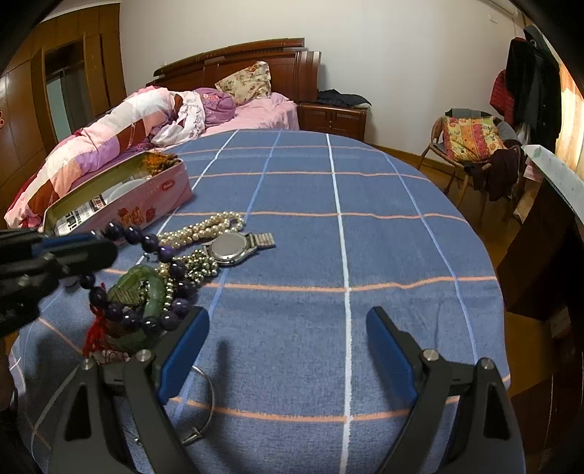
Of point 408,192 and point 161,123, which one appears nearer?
point 408,192

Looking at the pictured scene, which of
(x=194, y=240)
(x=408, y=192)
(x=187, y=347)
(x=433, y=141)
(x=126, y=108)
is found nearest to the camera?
(x=187, y=347)

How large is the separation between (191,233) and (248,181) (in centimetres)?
11.2

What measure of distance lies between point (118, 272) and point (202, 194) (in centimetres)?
13.8

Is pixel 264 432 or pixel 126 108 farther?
pixel 126 108

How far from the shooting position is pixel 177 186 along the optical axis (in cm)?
23.1

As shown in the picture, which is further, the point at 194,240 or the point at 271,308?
the point at 194,240

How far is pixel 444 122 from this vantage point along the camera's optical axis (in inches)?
38.05

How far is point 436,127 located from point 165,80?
103.33 inches

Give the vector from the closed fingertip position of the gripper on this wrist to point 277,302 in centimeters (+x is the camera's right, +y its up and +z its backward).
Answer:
(-0.6, 0.1, -2.0)

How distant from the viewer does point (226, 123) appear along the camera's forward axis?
111.1cm

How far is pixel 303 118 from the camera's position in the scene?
1.52 meters

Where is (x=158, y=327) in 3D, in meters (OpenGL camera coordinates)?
(-0.079, -0.050, -0.119)

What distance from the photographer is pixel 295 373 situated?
0.11 meters

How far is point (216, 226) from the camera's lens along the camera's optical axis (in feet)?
0.65

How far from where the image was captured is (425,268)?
15.3cm

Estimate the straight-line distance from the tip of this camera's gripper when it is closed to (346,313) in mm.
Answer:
40

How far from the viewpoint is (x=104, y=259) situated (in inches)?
4.08

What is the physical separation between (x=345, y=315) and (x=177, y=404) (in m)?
0.12

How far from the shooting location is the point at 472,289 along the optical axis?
0.13m

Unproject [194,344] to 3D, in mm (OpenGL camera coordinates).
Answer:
(-40, -43, -88)

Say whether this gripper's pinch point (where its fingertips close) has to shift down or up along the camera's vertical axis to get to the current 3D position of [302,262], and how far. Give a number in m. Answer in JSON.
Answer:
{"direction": "up", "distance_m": 0.026}

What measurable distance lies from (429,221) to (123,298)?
276 mm

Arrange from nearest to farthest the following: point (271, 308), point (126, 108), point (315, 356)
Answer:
point (315, 356) < point (271, 308) < point (126, 108)

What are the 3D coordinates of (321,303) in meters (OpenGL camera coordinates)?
(0.024, -0.037, -0.145)

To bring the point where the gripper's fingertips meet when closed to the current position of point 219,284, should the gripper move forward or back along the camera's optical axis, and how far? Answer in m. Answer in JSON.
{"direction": "forward", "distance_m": 0.033}

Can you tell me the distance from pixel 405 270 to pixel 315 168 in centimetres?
18.6
